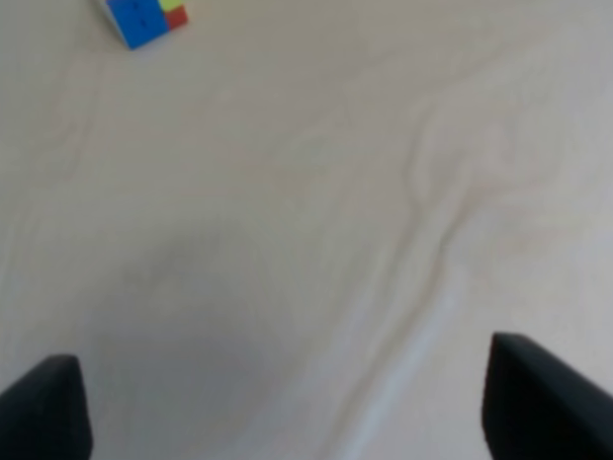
Q1. I'd like to know the distance between the cube seen at column 142, row 11 and the spot at pixel column 595, row 183. Reply in plain English.
A1. The straight-line distance between the cube seen at column 142, row 11 and the spot at pixel column 595, row 183 is 350 mm.

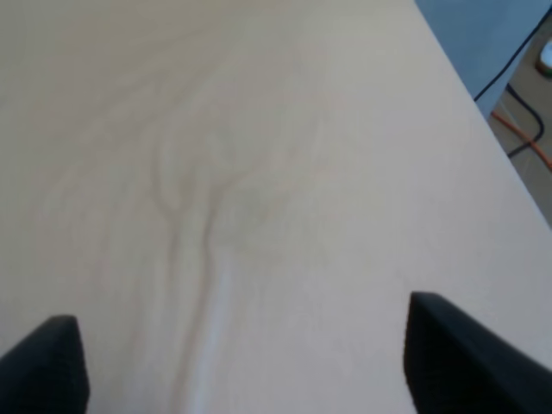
Q2. I'd like to know the distance between the floor seen at column 522, row 129 and the spot at pixel column 466, row 191. Reply in plain English.
A2. The straight-line distance between the floor seen at column 522, row 129 and the spot at pixel column 466, row 191 is 1158 mm.

